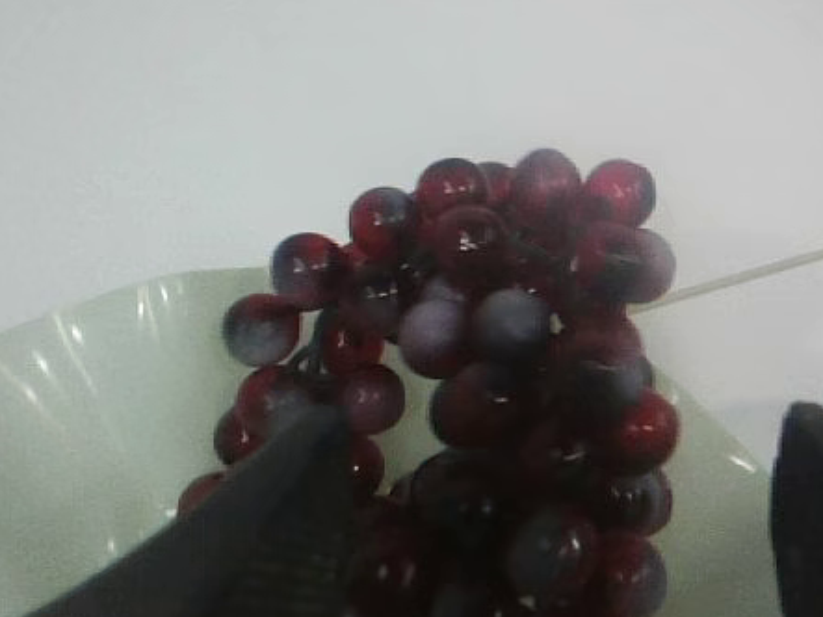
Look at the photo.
[INFO] the plate at (64, 426) depth: 8.5in
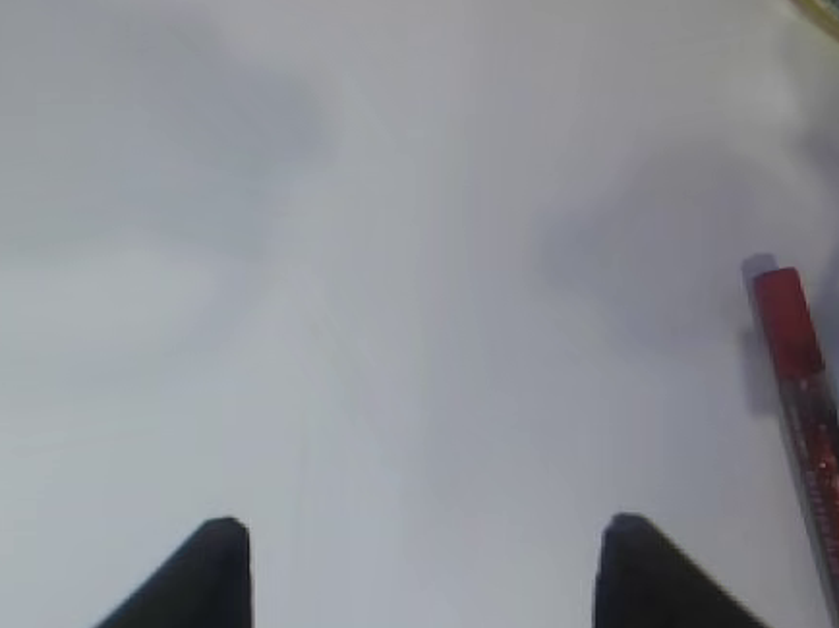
[INFO] the red tube at (824, 460) depth: 11.3in
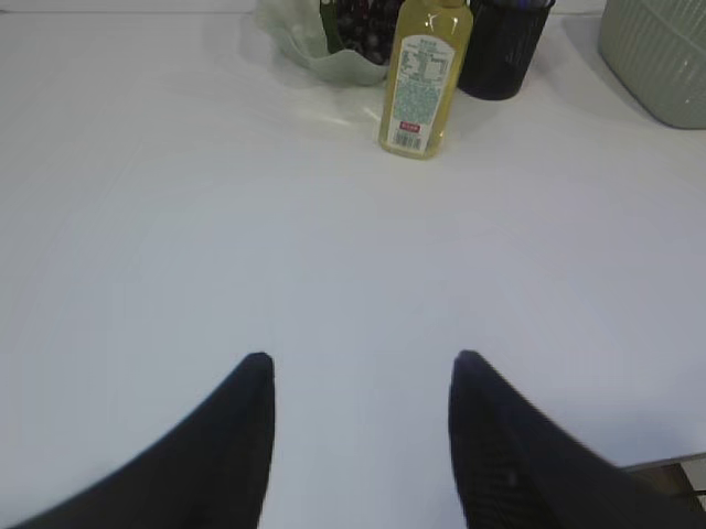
[INFO] the bottle depth: 17.9in
